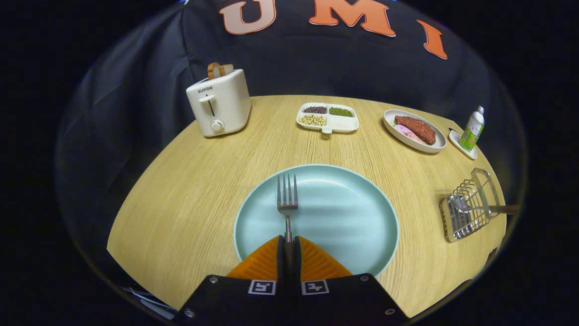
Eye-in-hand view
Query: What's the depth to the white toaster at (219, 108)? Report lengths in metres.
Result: 0.330 m.
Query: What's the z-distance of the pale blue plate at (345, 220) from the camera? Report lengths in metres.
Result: Depth: 0.193 m.
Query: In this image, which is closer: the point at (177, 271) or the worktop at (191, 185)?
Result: Looks like the point at (177, 271).
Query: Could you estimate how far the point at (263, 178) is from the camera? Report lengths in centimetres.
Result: Depth: 26.9 cm.
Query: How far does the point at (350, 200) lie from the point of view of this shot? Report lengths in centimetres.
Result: Approximately 21.5 cm.
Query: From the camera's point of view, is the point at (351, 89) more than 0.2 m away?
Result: yes
